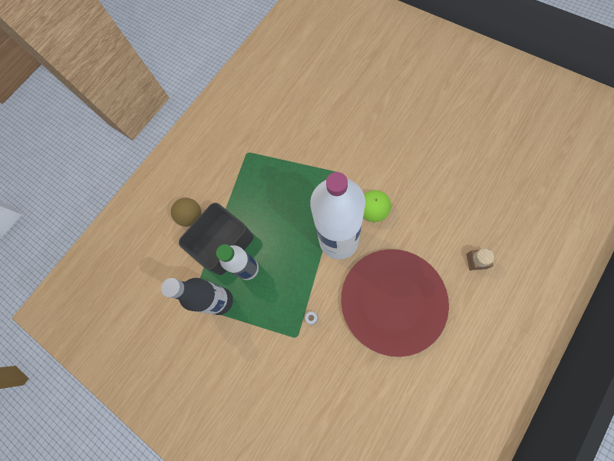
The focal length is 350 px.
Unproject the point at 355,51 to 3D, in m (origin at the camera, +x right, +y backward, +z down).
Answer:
(0.129, -0.924, -0.474)

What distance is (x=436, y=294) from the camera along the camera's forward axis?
71.6cm

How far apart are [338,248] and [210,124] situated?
49.5 centimetres

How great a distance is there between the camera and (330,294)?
0.75 metres

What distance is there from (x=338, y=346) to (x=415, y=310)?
0.17 m

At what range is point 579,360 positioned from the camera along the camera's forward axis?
24.45 inches

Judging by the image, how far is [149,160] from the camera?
0.89 m

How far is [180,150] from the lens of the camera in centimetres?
89.0

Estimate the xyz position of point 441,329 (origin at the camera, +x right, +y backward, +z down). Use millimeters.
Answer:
(267, -691, 197)

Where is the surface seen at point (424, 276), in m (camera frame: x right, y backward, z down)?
(0.247, -0.729, 0.097)

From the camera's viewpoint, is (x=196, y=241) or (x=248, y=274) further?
(x=196, y=241)

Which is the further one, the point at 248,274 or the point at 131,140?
the point at 131,140

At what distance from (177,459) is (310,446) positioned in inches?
10.42

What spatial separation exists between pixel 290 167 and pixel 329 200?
0.36 metres

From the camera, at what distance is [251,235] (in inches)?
30.75

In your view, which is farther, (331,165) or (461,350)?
(331,165)

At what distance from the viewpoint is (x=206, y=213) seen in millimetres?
767

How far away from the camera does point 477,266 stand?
0.70 meters

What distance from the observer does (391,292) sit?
734 mm

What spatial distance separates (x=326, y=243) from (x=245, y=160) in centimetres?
33.7

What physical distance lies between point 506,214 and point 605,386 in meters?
0.36
